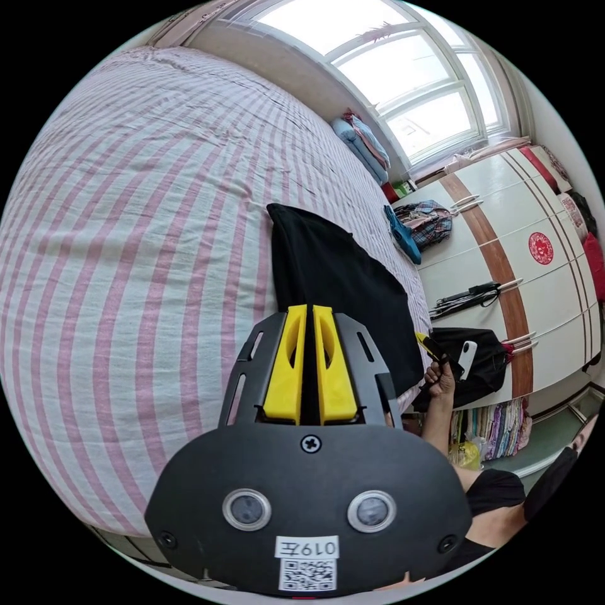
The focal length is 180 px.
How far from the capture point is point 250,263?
0.822ft

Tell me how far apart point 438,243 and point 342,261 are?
2.250 m

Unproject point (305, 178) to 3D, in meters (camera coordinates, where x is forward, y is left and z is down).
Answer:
(0.447, -0.004, -0.377)

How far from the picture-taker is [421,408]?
1.464 metres

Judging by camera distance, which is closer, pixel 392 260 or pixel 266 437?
pixel 266 437

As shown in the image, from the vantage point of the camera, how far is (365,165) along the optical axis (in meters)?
1.430

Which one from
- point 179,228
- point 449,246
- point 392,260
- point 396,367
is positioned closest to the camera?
point 179,228

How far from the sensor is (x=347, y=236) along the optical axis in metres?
0.413

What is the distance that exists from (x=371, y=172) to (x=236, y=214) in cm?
197.3

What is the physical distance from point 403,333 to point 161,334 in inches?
25.94

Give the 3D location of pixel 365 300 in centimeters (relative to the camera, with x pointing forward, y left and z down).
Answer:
(43.5, -15.5, -1.3)

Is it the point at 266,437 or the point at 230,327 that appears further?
the point at 230,327

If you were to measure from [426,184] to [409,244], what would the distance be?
84.53 inches

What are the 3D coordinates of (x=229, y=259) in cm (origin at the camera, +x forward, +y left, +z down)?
(22.8, 10.4, -6.4)

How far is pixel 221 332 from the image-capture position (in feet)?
0.640

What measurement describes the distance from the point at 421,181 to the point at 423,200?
0.555 m

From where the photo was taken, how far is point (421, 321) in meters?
0.911

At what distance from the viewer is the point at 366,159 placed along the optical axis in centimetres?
137.3

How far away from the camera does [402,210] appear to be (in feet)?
6.448

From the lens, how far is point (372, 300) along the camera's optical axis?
46.5cm

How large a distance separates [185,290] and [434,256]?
250.6 cm

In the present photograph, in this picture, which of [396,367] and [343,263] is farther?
[396,367]

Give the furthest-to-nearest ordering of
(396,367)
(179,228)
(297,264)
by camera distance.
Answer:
(396,367) > (297,264) > (179,228)
